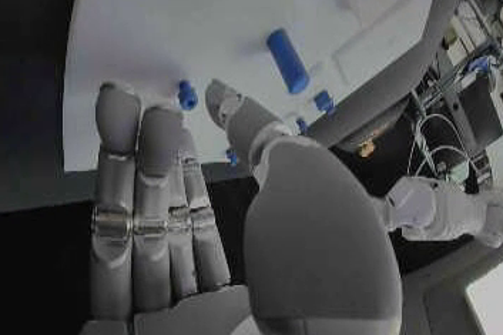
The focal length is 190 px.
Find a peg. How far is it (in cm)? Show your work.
Position in the image: (285, 59)
Opposite edges: (274, 32), (301, 90)
Apparent span = sqrt((301 - 274)^2 + (90 - 32)^2) = 64 px
True span ≈ 4.0 cm
Distance from the camera = focal length * true span / apparent span = 190 * 4.0 / 64 = 11.9 cm
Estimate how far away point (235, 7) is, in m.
0.101
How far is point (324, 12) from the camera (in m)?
0.126
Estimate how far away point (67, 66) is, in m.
0.078
